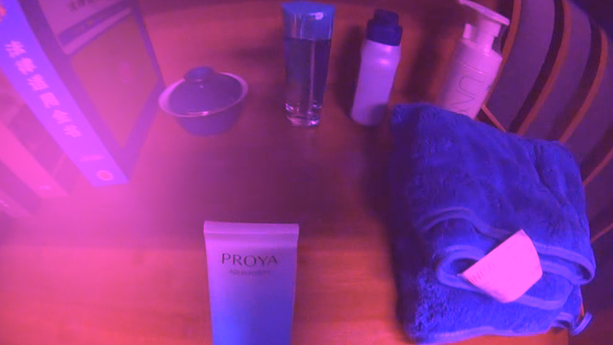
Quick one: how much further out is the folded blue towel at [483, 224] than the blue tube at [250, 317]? 4.1 cm.
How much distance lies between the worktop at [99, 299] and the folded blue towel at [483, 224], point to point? 24.6 cm.
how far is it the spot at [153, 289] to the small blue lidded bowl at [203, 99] 17.0 cm.
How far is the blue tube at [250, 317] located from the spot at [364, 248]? 12.2 cm.
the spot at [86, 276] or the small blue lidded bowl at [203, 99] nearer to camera The spot at [86, 276].
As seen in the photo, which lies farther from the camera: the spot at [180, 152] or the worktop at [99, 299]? The spot at [180, 152].
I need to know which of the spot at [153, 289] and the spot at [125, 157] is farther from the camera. The spot at [125, 157].
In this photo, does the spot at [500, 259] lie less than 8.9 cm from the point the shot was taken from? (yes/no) No.
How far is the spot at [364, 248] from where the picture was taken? 20.2 cm.
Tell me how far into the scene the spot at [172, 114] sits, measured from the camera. 23.1 cm.
